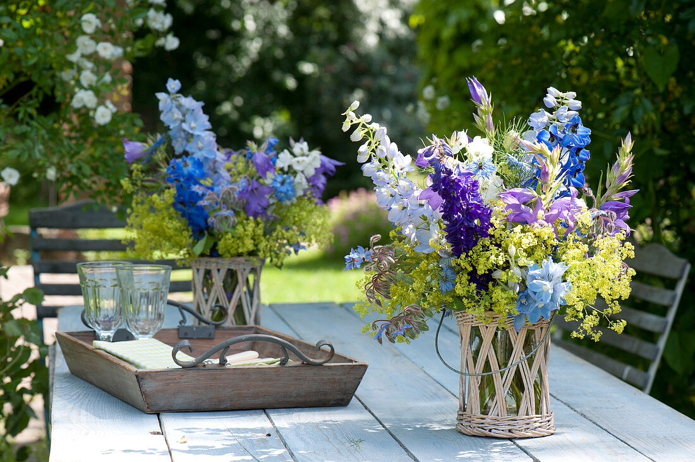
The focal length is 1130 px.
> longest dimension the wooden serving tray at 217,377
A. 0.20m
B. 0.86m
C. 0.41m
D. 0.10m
C. 0.41m
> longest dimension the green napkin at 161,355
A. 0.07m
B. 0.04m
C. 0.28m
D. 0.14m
C. 0.28m
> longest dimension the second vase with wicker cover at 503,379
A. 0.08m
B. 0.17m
B. 0.17m
